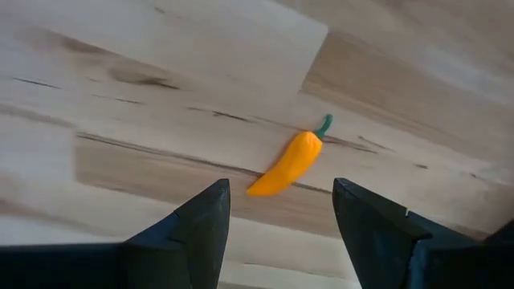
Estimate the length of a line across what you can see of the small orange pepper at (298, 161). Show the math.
Physical size ≈ 1.7 cm
Edge pixels: (284, 149), (307, 169)
Apparent size = √((307 − 284)² + (169 − 149)²) = 30 px
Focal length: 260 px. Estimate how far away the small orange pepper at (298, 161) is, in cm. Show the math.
Distance from the camera = focal length × physical size ÷ apparent size = 260 × 1.7 ÷ 30 = 14.7 cm
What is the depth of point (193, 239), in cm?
6.1
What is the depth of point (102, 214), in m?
0.174
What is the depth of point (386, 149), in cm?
15.0
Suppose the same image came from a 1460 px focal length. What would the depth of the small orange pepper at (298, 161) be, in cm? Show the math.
Distance from the camera = focal length × physical size ÷ apparent size = 1460 × 1.7 ÷ 30 = 82.7 cm
